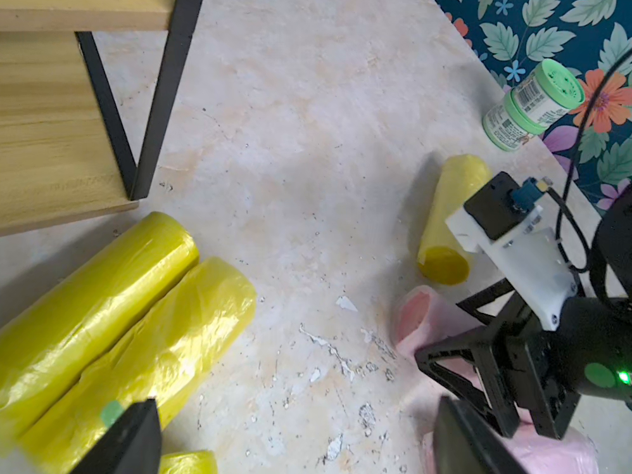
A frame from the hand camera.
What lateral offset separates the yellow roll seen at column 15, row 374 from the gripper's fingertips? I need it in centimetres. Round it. left 14
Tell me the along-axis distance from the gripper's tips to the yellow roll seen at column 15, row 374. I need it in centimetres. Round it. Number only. 8
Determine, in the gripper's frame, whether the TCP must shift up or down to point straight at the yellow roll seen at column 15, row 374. down
